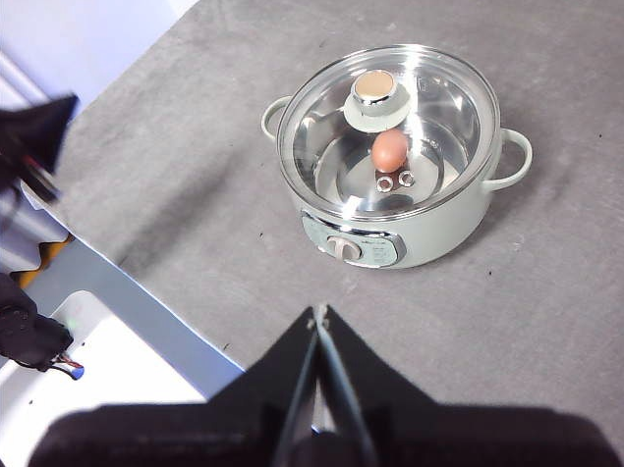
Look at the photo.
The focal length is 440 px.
**Question:** nearer the camera? the lid at (439,107) or the pot at (420,229)
**Answer:** The pot.

**Question:** Can you tell how far the knob at (375,93) is from the camera?
**Answer:** 430 mm.

**Question:** What's the straight distance from the lid at (439,107) over to the knob at (375,93)?
**Answer:** 128 mm.

